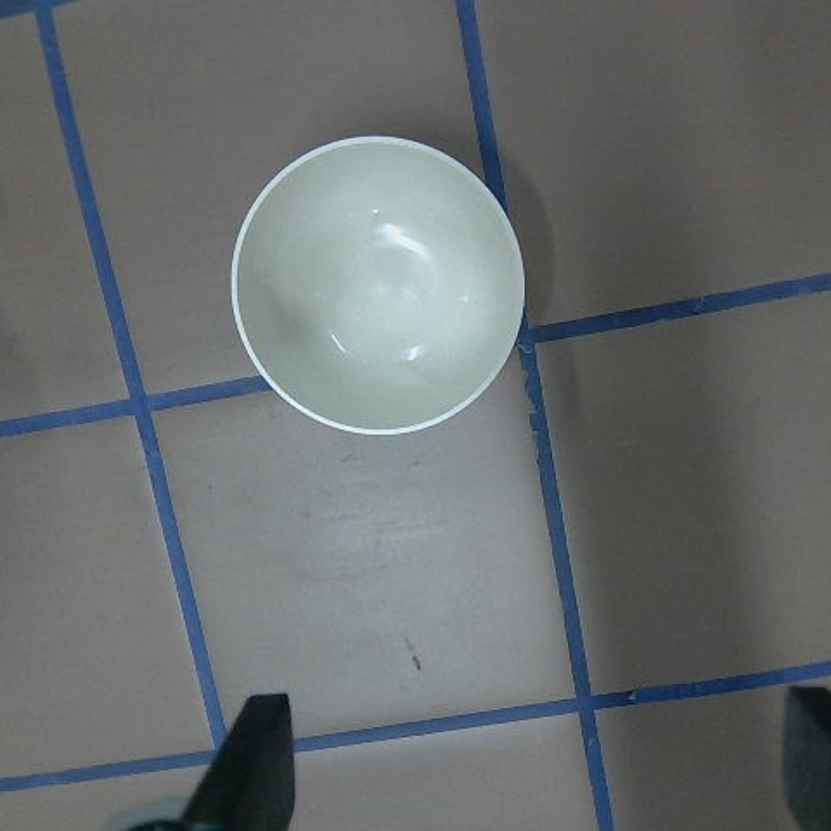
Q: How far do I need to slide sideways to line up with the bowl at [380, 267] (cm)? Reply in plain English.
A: It's 6.8 centimetres left.
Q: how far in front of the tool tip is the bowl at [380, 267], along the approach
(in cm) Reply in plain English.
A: Estimated 32.4 centimetres.
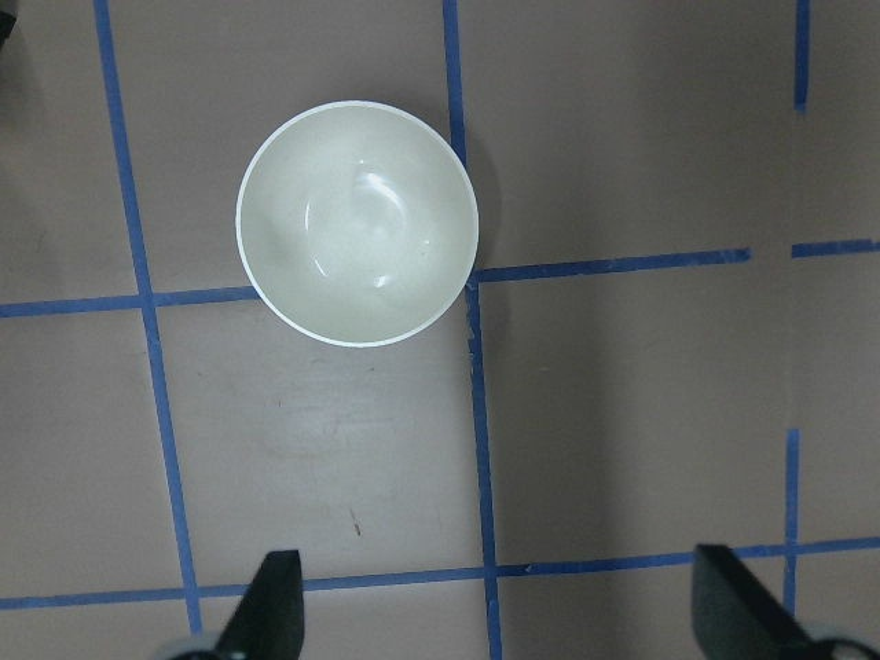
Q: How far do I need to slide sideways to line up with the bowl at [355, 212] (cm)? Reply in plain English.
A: It's 7.8 centimetres left.
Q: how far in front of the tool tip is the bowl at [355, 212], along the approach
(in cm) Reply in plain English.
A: Estimated 31.1 centimetres.
